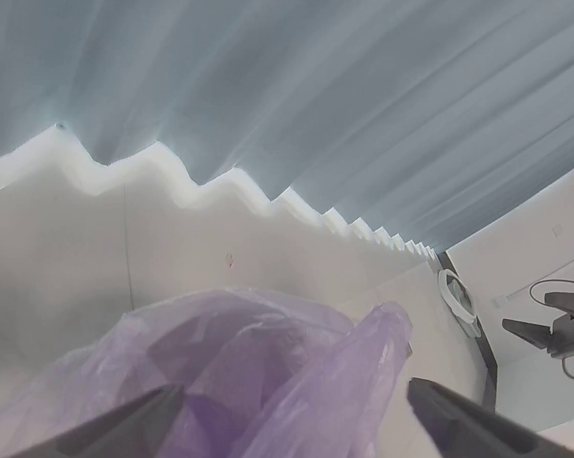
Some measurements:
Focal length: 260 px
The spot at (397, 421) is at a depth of 24.1 in.
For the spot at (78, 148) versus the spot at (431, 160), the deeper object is the spot at (431, 160).
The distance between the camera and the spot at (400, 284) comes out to 45.2 in.
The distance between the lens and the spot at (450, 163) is 33.6 in.
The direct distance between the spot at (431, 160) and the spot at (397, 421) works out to 33.0 in.
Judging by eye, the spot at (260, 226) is 26.9 in from the camera.
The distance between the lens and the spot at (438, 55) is 18.9 in.
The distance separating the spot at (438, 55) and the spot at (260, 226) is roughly 23.1 in.
